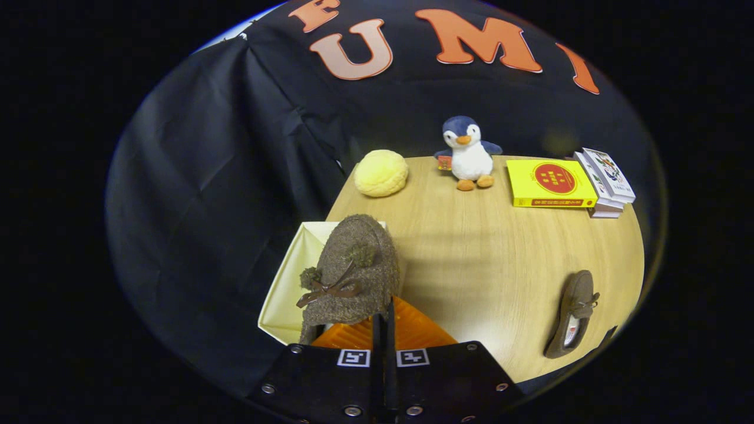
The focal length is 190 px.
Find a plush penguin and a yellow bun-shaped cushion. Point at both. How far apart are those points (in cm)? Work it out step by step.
Plush penguin: at (469, 152), depth ≈ 45.0 cm
Yellow bun-shaped cushion: at (380, 174), depth ≈ 53.8 cm
Difference across the image ≈ 24.4 cm
Depth difference = 53.8 - 45.0 = 8.8 cm
Straight-line distance = sqrt(difference across the image^2 + depth difference^2) = sqrt(24.4^2 + 8.8^2) = 25.9 cm
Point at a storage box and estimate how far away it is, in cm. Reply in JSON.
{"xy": [281, 315], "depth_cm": 31.5}
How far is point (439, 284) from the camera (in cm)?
37.9
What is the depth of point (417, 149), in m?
0.825
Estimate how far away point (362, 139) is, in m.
0.904
